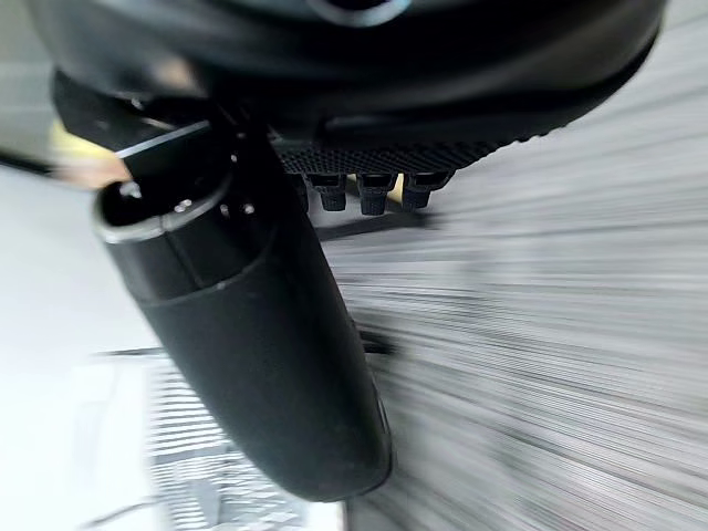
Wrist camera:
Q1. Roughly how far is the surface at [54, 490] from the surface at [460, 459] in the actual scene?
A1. 41.1 in

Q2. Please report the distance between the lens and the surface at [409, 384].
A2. 37.4 in

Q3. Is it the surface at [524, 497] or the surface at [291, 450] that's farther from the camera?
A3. the surface at [524, 497]

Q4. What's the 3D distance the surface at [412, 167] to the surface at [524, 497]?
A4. 32.5 in

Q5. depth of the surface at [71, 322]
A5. 35.7 in

